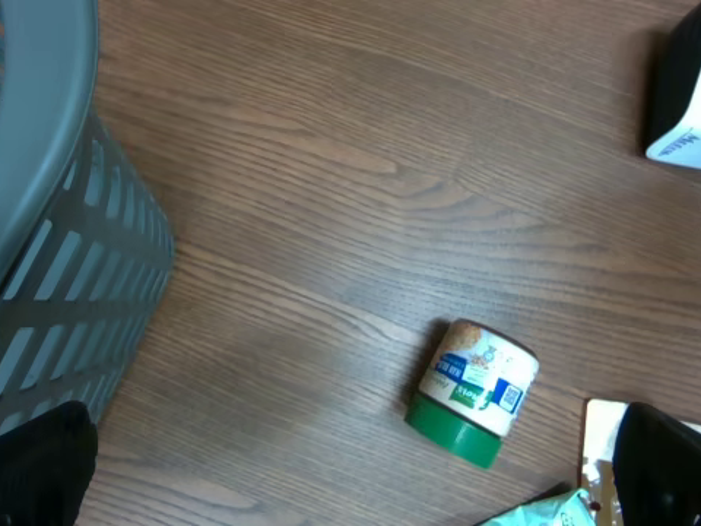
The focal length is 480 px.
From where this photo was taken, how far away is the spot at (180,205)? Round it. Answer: The depth is 37 cm.
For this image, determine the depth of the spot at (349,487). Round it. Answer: I'd say 36 cm.
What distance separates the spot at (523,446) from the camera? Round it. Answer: That's 37 cm.
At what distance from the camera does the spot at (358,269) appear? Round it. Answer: It's 38 cm away.
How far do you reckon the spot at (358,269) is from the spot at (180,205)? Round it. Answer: Around 15 cm.
